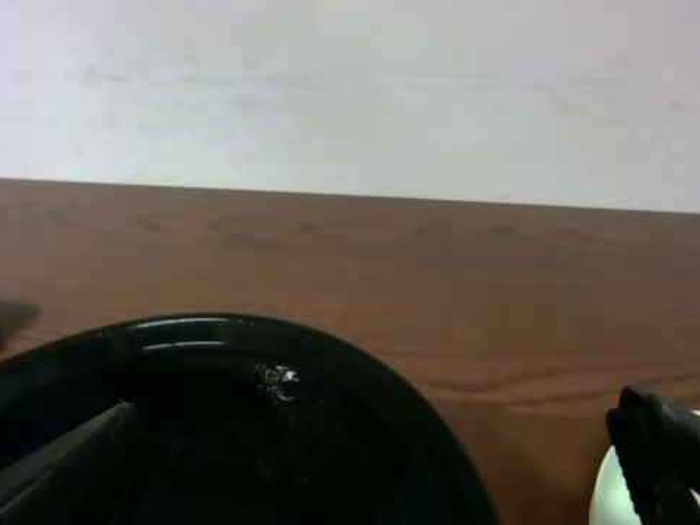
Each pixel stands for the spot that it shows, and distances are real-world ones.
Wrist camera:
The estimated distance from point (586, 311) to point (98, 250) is 48 cm.
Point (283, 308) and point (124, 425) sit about 32 cm from each other.
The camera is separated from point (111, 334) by 34 cm.
